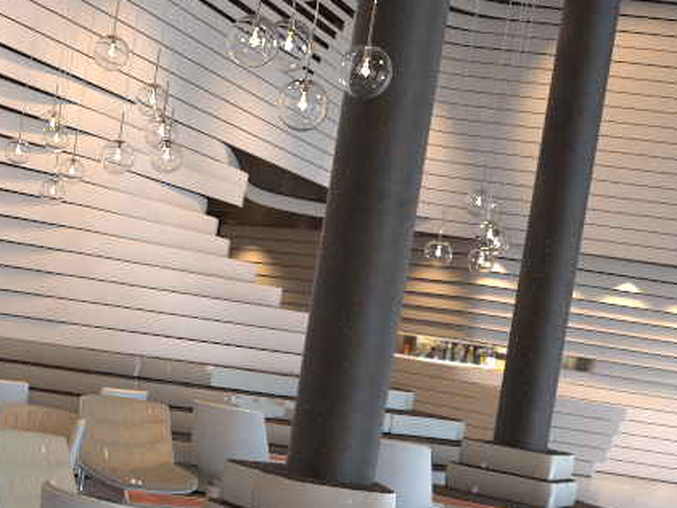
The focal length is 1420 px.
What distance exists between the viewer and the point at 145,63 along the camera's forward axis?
11390 mm

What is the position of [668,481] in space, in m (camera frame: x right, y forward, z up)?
(4.28, 19.24, -3.01)

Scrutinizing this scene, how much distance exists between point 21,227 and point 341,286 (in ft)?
16.6

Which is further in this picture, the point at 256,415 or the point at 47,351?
the point at 47,351

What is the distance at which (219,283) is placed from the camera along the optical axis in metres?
11.7

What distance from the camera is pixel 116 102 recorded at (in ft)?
36.2

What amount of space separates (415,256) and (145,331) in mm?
8513

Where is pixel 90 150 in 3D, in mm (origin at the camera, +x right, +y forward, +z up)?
(-1874, 10723, 793)

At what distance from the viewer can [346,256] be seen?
19.2 feet

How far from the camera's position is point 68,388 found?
10487 mm

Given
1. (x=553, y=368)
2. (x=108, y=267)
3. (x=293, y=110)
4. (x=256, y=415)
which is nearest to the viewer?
(x=293, y=110)

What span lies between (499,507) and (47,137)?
374cm

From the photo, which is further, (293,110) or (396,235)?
(396,235)

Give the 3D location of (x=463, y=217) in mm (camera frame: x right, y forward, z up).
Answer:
(1525, 18103, 431)

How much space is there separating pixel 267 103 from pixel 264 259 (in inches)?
300

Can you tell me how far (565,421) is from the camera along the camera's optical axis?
17.9 m

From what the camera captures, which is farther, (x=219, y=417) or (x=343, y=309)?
(x=219, y=417)

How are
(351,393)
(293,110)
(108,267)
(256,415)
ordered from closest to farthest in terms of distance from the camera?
(293,110)
(351,393)
(256,415)
(108,267)

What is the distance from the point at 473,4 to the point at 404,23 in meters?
12.3

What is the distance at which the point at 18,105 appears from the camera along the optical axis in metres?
9.84

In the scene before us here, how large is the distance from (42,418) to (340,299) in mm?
1649

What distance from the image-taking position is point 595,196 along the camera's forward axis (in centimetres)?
1801

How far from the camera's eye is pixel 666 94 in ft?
59.1
